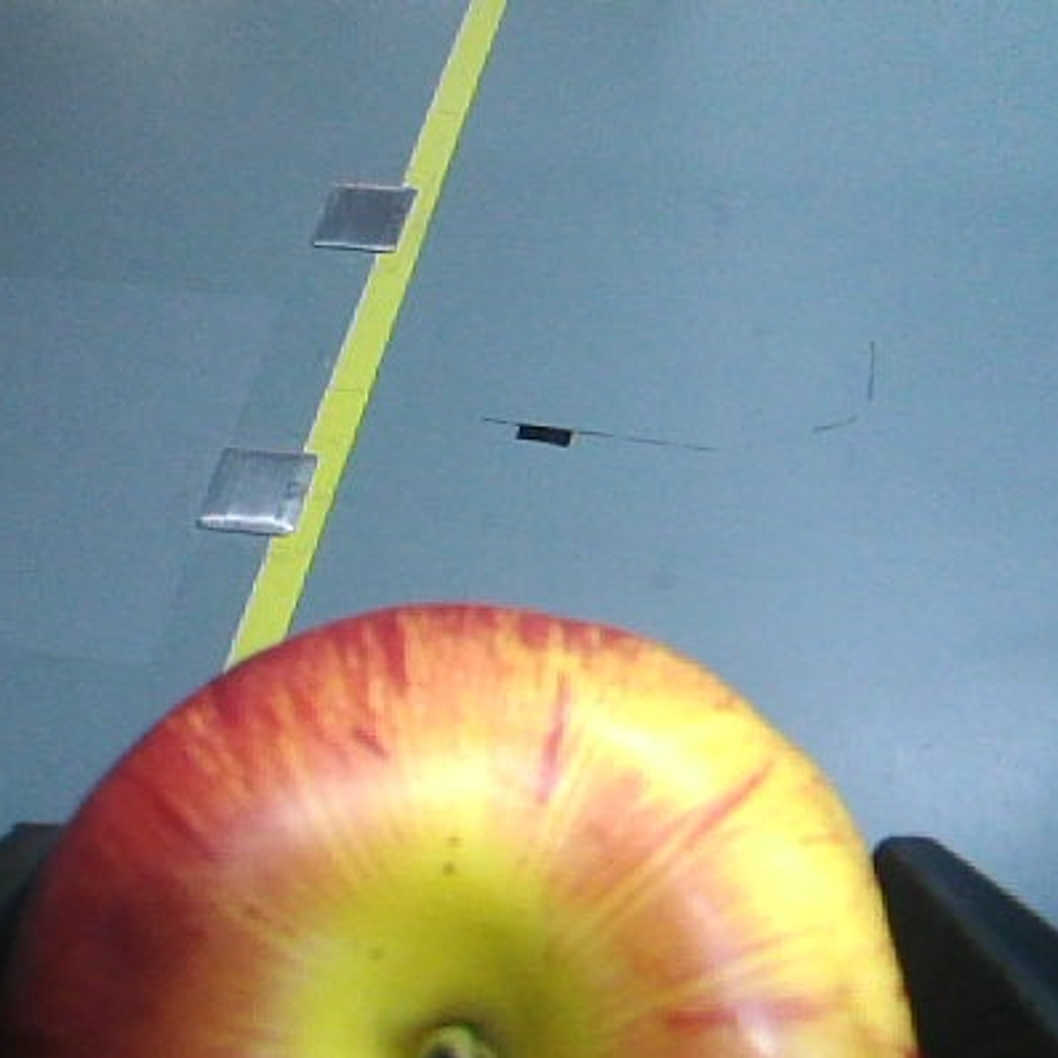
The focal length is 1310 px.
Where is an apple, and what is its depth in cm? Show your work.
Location: (459, 952)
Endpoints: (17, 942), (888, 942)
Span in pixels = 888 − 17 = 871 px
True span ≈ 6.5 cm
Distance from the camera = focal length × true span ÷ span in pixels = 1310 × 6.5 ÷ 871 = 9.8 cm
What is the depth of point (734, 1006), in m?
0.090
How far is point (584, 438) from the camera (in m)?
1.471
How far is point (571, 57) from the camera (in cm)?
182.1
